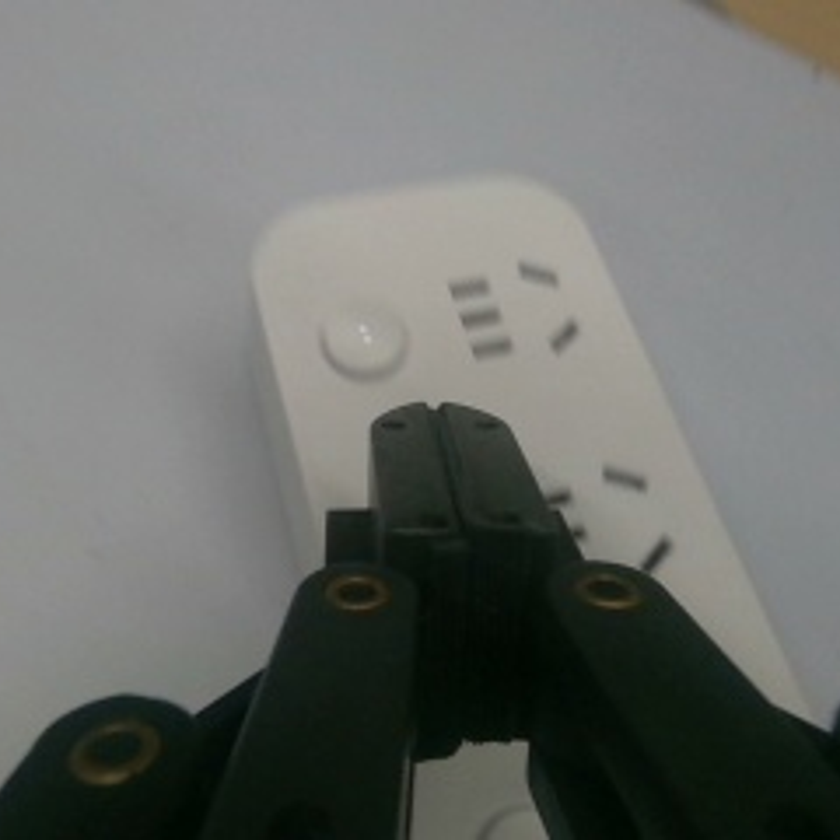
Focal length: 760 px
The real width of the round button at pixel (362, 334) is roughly 1.4 centimetres.
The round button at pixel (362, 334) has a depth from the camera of 13.1 centimetres.
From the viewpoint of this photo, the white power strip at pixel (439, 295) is 13.8 centimetres away.
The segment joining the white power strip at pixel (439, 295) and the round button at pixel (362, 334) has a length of 1.8 centimetres.
